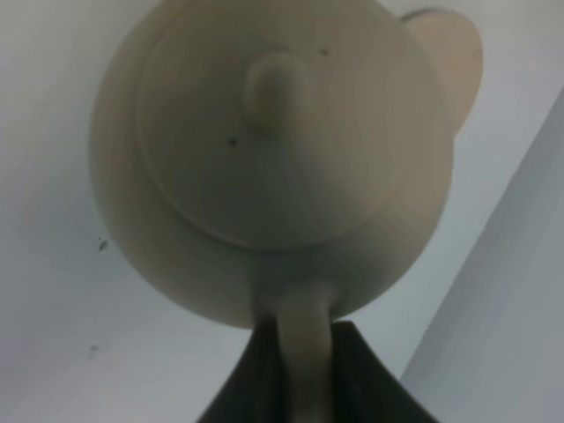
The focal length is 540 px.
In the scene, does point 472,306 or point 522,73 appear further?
point 472,306

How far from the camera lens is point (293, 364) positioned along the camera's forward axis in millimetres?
102

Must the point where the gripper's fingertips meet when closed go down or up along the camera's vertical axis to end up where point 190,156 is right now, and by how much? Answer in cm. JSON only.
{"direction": "up", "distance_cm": 5.1}

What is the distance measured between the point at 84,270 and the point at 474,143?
0.266 metres

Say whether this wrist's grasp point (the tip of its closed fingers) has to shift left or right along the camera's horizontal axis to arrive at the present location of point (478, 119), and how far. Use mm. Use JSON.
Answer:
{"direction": "right", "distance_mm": 126}

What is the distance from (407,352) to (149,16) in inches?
16.57

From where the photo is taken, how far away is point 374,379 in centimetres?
9.0

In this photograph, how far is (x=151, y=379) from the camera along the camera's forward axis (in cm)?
30.7

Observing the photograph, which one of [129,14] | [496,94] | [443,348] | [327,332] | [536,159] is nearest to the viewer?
[327,332]

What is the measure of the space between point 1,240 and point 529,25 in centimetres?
31.5

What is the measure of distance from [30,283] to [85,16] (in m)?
0.114

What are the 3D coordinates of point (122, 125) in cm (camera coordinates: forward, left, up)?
(20.1, 6.0, 3.2)

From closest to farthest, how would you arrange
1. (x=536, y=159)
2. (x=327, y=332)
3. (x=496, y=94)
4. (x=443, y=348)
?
(x=327, y=332) → (x=496, y=94) → (x=536, y=159) → (x=443, y=348)

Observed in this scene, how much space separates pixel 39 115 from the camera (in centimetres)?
19.6

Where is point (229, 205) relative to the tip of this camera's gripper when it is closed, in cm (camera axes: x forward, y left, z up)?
(8.2, 2.3, 3.2)

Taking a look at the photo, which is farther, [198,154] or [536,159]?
[536,159]

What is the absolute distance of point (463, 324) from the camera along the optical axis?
0.549 metres

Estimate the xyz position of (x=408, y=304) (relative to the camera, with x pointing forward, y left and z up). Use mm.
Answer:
(456, -105, -78)

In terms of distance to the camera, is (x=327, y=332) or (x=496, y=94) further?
(x=496, y=94)

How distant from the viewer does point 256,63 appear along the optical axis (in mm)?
202

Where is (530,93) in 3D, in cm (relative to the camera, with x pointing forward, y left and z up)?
(38.2, -17.3, 8.3)

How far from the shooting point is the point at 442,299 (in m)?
0.500

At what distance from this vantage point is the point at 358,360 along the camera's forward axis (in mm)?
96

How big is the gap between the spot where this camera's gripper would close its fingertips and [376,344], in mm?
362

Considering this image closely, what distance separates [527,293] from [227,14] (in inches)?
16.82

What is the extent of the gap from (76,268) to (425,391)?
453 mm

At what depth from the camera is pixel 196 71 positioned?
0.199 m
